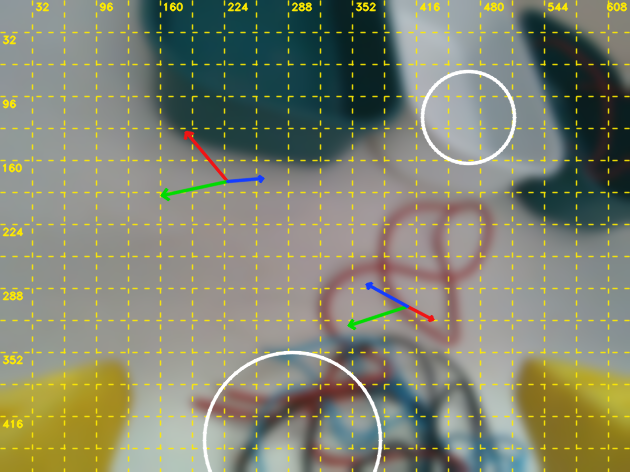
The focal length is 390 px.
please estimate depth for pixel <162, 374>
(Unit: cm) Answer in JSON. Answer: {"estimate_cm": 19.2}
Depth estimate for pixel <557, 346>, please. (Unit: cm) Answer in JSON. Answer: {"estimate_cm": 31.8}
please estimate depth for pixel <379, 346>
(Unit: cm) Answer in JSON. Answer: {"estimate_cm": 24.9}
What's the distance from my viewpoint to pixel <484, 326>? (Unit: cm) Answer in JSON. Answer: {"estimate_cm": 29.4}
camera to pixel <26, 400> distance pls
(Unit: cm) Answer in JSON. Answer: {"estimate_cm": 7.2}
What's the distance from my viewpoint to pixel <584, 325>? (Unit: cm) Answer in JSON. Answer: {"estimate_cm": 34.3}
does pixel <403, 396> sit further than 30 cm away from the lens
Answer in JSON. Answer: {"estimate": false}
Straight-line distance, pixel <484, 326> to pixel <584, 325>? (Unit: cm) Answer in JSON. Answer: {"estimate_cm": 12.2}
